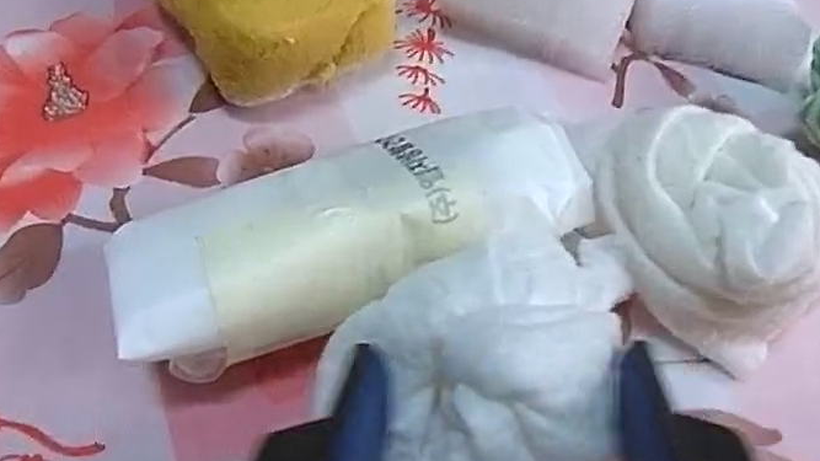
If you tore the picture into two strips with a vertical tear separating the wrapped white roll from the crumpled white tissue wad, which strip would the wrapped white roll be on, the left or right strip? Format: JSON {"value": "left"}
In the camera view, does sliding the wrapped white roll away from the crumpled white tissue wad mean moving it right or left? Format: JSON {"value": "left"}
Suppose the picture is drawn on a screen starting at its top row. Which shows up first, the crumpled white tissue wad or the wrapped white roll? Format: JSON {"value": "the wrapped white roll"}
